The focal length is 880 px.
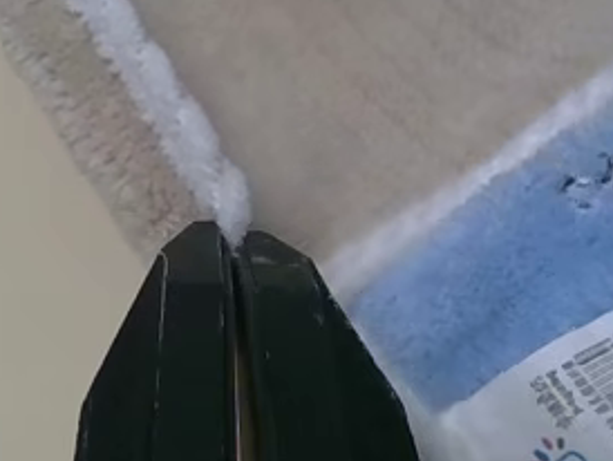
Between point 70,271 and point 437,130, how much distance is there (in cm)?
8.0

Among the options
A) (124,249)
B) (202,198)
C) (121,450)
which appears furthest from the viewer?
(124,249)

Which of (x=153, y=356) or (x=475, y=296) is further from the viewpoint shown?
(x=475, y=296)

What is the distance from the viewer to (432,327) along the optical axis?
0.158 metres

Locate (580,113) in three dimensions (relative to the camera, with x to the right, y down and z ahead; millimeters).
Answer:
(51, -22, 177)

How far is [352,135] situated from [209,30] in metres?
0.037

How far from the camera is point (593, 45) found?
0.616 feet

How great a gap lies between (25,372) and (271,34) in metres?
0.085

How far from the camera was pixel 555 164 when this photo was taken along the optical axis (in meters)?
0.173

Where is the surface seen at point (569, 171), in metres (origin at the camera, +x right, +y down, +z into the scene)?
(0.047, -0.011, 0.174)

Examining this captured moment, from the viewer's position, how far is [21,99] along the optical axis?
0.645 ft

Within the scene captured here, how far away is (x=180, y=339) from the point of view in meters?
0.098

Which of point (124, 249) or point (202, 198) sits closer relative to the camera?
point (202, 198)

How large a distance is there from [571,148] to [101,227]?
0.095 m

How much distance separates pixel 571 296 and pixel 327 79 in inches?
2.32

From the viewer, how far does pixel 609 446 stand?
0.148 metres

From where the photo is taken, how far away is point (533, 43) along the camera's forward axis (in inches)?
7.31

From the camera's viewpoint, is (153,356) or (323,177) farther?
(323,177)

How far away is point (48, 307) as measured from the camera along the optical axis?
0.179 metres

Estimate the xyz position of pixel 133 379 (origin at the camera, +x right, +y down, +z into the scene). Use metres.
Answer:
(-0.019, 0.016, 0.093)

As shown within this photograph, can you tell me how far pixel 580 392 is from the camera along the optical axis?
15.1cm

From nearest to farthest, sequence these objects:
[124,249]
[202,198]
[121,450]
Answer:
[121,450] → [202,198] → [124,249]
